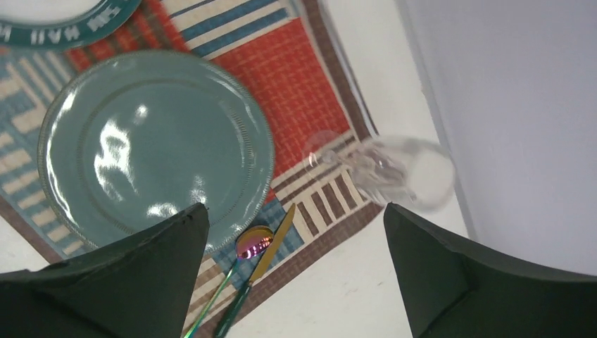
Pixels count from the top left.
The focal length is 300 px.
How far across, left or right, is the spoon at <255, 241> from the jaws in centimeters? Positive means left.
+5
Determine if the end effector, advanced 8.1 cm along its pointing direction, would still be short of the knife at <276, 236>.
yes
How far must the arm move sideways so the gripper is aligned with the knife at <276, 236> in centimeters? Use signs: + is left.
+3
